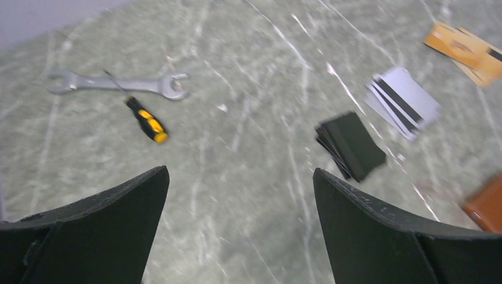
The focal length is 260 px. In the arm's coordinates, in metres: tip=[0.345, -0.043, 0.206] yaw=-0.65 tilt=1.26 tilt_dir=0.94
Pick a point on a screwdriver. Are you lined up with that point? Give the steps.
Screwdriver: pixel (154, 129)
Going straight down, the gripper lands at: (252, 211)
Error right in the picture ~ -0.133 m
Error up in the picture ~ 0.102 m
Picture right, in the arm's axes = (cos(yaw), sin(yaw)) = (cos(-0.65), sin(-0.65)) = (0.796, -0.605)
Picture up, in the arm's axes = (-sin(yaw), cos(yaw)) = (0.605, 0.796)
Move = error right * picture right + error up * picture up = -0.133 * (0.796, -0.605) + 0.102 * (0.605, 0.796) = (-0.044, 0.162) m
Goal = tip + move = (0.345, -0.043) + (-0.044, 0.162) = (0.301, 0.119) m
Length of the move = sqrt((-0.044)**2 + 0.162**2) = 0.168 m
Lined up (within 0.02 m)? 0.168 >= 0.02, so no
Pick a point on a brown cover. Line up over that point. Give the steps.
Brown cover: pixel (482, 207)
Going straight down, the gripper lands at: (252, 211)
Error right in the picture ~ 0.280 m
Error up in the picture ~ 0.005 m
Picture right, in the arm's axes = (cos(yaw), sin(yaw)) = (cos(-0.65), sin(-0.65)) = (0.796, -0.605)
Picture up, in the arm's axes = (-sin(yaw), cos(yaw)) = (0.605, 0.796)
Move = error right * picture right + error up * picture up = 0.280 * (0.796, -0.605) + 0.005 * (0.605, 0.796) = (0.226, -0.165) m
Goal = tip + move = (0.345, -0.043) + (0.226, -0.165) = (0.571, -0.208) m
Length of the move = sqrt(0.226**2 + (-0.165)**2) = 0.280 m
Already lined up (within 0.02 m)? 0.280 >= 0.02, so no
